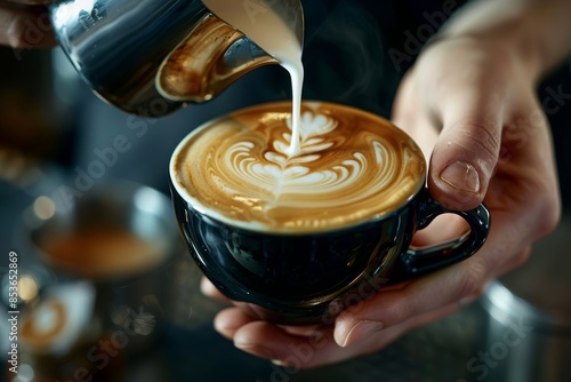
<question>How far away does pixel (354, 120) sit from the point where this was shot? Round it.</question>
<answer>~50 cm</answer>
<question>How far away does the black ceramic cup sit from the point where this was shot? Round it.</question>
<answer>~42 cm</answer>
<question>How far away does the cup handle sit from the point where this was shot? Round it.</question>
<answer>~46 cm</answer>
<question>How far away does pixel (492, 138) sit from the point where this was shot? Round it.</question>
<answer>~48 cm</answer>
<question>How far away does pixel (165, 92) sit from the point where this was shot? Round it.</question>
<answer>~46 cm</answer>
